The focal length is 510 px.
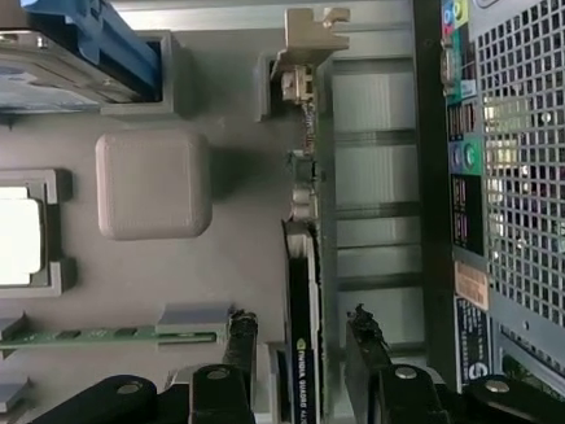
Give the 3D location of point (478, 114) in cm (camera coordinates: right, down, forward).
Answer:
(8.7, -4.3, 22.4)

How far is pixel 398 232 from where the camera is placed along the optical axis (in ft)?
0.93

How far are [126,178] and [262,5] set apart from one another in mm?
174

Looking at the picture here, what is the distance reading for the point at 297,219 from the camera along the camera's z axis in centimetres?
21.2

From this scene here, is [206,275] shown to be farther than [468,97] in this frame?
Yes

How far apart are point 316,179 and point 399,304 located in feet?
0.40

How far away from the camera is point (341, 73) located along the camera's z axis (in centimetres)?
27.5

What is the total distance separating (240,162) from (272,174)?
0.72 inches

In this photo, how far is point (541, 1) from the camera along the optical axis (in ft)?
0.55

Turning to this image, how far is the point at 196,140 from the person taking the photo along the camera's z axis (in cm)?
13.2

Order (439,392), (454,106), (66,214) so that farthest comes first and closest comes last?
(66,214) → (454,106) → (439,392)

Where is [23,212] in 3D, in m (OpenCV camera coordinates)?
(-0.129, 0.000, 0.253)

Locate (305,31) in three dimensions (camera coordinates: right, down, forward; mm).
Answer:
(7, -54, 149)

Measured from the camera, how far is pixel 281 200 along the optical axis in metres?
0.28

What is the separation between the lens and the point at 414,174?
0.28 meters

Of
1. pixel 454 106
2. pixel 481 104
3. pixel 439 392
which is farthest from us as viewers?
pixel 454 106

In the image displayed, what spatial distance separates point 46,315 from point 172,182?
0.18 meters

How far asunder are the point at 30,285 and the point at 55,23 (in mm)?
174

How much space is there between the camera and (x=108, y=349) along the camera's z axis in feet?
0.91

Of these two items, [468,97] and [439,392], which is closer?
[439,392]

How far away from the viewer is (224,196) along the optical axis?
0.27 metres

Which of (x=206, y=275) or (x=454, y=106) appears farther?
(x=206, y=275)

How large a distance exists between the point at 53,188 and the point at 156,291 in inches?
2.95
